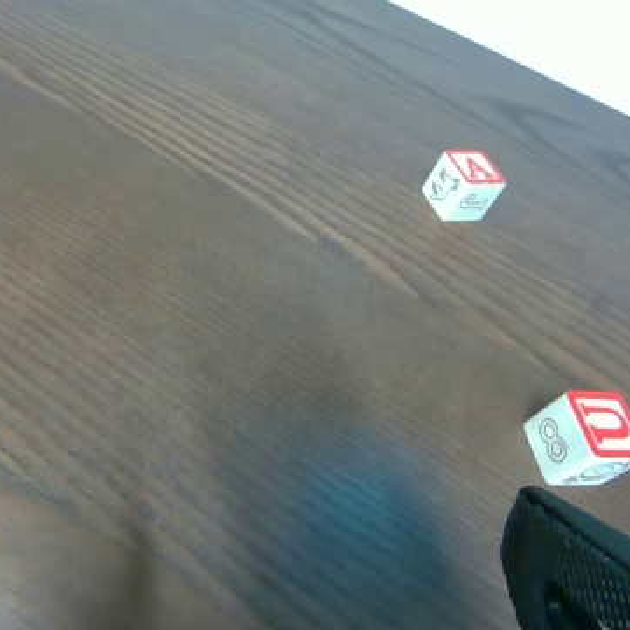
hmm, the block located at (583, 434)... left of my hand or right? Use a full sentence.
To bring the tool in line with the block located at (583, 434), nudge it right.
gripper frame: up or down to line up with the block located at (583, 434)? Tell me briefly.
You'd move down.
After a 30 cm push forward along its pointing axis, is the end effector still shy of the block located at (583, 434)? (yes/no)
no
